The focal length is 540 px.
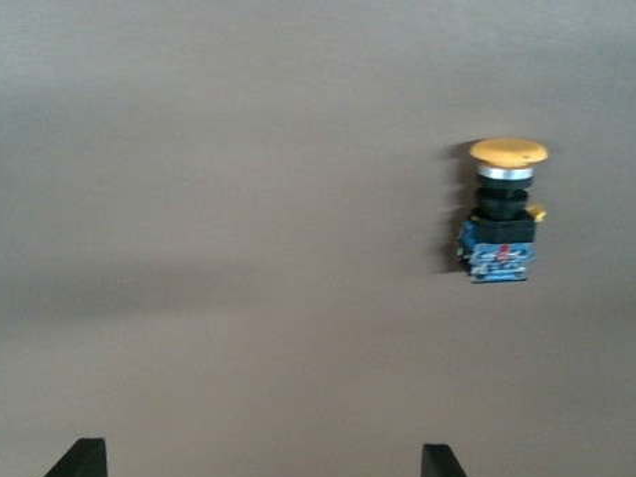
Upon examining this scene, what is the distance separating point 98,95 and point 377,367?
0.239 m

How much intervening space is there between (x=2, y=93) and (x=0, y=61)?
0.016 meters

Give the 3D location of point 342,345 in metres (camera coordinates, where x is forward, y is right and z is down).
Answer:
(0.351, 0.016, 0.071)

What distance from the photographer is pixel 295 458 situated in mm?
381

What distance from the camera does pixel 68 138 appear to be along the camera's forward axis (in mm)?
297

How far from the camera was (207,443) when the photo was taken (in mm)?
371

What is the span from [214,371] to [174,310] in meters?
0.051

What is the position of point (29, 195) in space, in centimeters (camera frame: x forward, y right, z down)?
(30.5, -16.8, -2.5)

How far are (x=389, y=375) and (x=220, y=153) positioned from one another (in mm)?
185

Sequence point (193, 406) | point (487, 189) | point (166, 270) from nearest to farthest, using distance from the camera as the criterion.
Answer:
point (487, 189)
point (166, 270)
point (193, 406)

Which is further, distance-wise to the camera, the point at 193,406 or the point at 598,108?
the point at 193,406

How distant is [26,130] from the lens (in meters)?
0.293

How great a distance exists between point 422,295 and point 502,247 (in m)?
0.061

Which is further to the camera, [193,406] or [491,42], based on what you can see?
[193,406]

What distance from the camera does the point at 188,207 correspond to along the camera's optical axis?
0.314m

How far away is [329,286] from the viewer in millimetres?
336

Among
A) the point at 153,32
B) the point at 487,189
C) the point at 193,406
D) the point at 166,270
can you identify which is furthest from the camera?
the point at 193,406

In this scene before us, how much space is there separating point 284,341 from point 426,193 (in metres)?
0.130

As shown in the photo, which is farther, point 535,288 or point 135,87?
point 535,288

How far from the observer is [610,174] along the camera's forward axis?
1.061 ft

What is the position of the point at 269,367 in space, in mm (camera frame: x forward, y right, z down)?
(354, -33, 87)

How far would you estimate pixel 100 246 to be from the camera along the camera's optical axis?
318 mm

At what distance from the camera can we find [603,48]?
0.300 m
